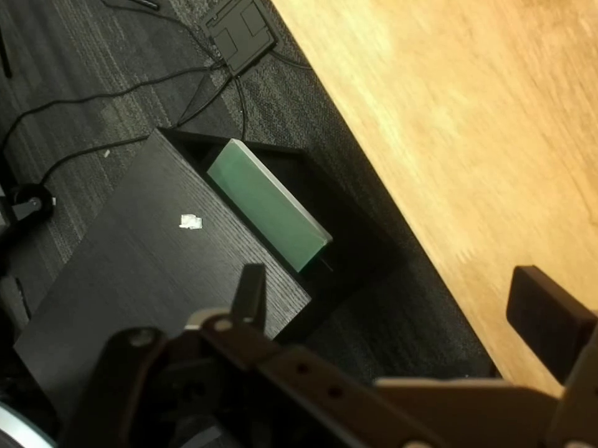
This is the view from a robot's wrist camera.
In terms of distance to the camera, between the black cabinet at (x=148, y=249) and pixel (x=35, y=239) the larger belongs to pixel (x=35, y=239).
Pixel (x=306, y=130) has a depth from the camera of 104.2 centimetres.
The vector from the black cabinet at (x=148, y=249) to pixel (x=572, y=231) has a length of 55.1 centimetres.
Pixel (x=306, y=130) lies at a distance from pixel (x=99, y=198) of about 67.9 centimetres.
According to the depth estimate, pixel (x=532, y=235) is 22.2 centimetres from the camera.
